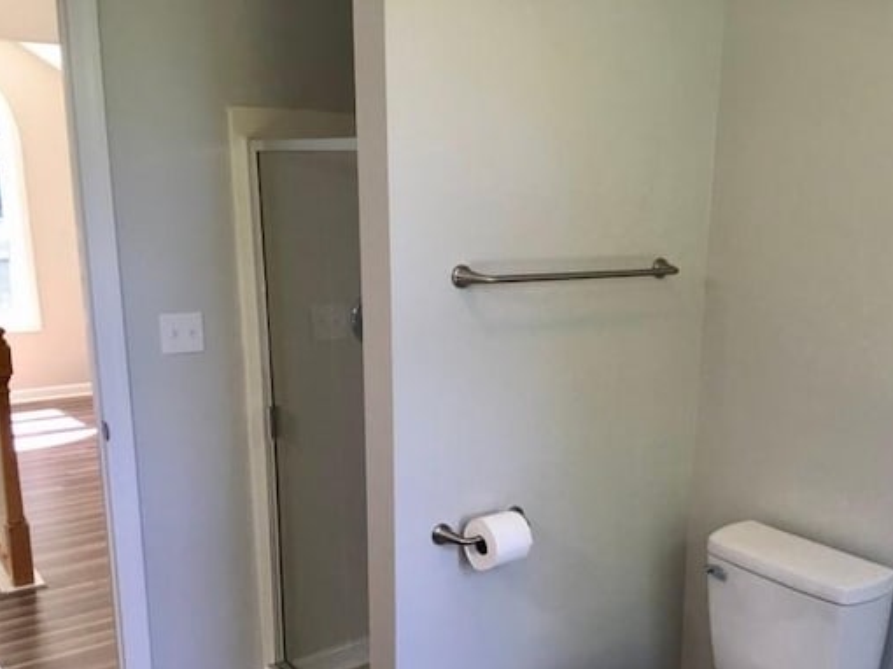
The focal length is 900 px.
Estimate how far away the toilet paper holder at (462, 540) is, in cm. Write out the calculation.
Edge pixels: (433, 543), (527, 520)
Actual size ≈ 21.0 cm
Size in pixels = √((527 − 433)² + (543 − 520)²) = 97 px
Depth = focal length × actual size / size in pixels = 900 × 21.0 / 97 = 194.8 cm
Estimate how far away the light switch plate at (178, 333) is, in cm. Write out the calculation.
Edge pixels: (158, 332), (203, 332)
Actual size ≈ 12.4 cm
Size in pixels = 203 − 158 = 45 px
Depth = focal length × actual size / size in pixels = 900 × 12.4 / 45 = 248.0 cm
